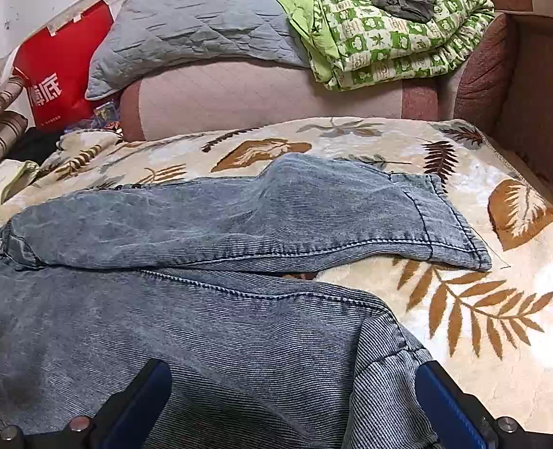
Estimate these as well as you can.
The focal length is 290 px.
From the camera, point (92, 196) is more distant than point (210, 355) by 0.142 m.
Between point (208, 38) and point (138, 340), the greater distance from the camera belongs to point (208, 38).
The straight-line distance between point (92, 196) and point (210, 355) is 0.265 m.
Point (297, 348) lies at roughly 0.168 m from the camera.
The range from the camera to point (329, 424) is 0.121 m.
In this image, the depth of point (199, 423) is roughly 0.131 m.
